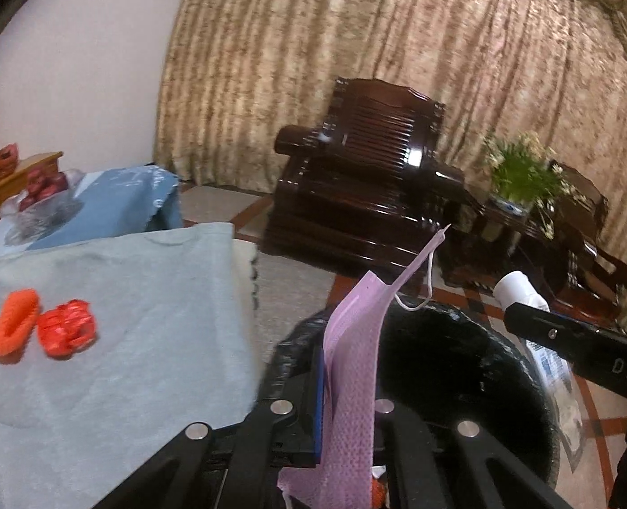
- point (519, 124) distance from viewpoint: 1.32 m
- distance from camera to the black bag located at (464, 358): 0.31 m
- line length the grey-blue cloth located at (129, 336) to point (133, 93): 2.27 m
